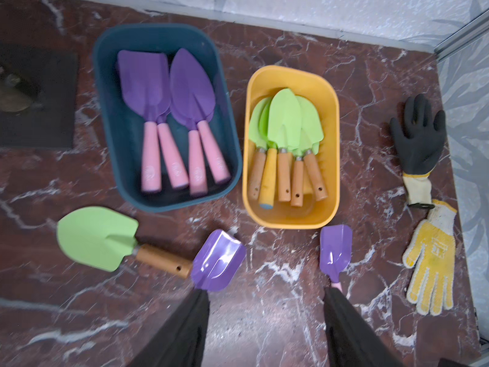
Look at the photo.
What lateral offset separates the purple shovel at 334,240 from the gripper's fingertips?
Right by 5.2in.
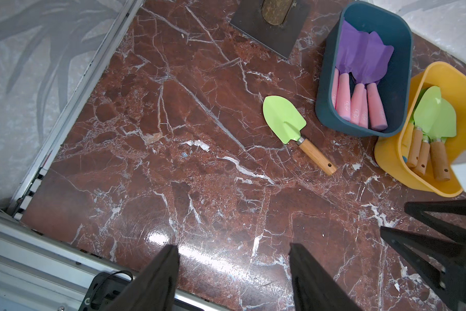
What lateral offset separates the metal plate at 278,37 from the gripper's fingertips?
Right by 3.9in.
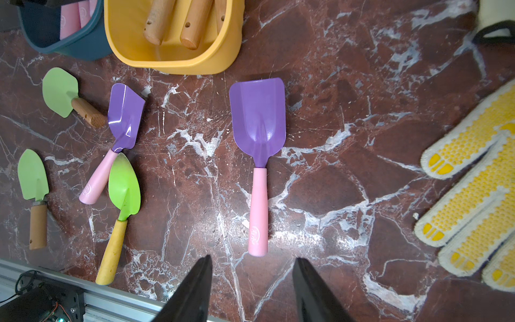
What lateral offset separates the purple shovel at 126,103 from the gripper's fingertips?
Left by 7.9in.
